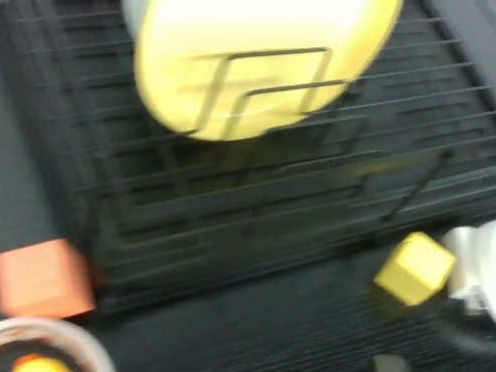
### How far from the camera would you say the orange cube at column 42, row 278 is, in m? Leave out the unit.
0.359

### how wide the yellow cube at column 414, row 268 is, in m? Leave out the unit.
0.047

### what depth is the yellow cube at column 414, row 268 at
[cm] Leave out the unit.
46.9

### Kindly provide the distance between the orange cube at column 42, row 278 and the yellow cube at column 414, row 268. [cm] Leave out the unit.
26.8

